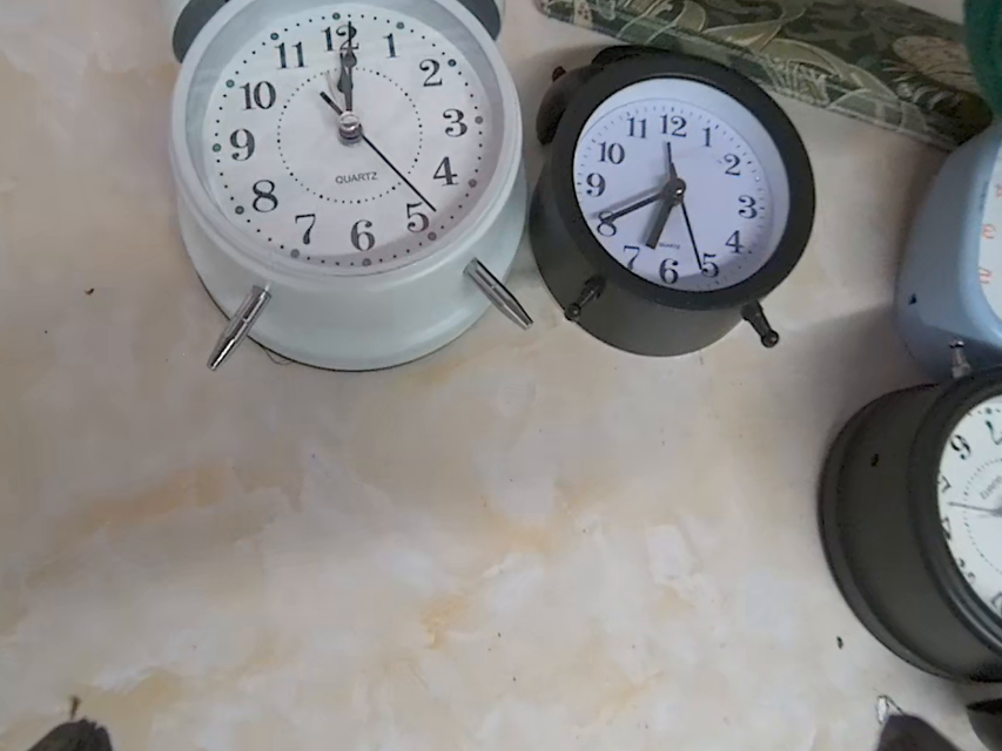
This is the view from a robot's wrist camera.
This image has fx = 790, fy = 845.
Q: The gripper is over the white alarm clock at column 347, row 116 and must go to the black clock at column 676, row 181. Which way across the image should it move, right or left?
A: Right
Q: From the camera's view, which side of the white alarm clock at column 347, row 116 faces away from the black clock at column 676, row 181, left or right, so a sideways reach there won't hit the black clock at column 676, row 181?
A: Left
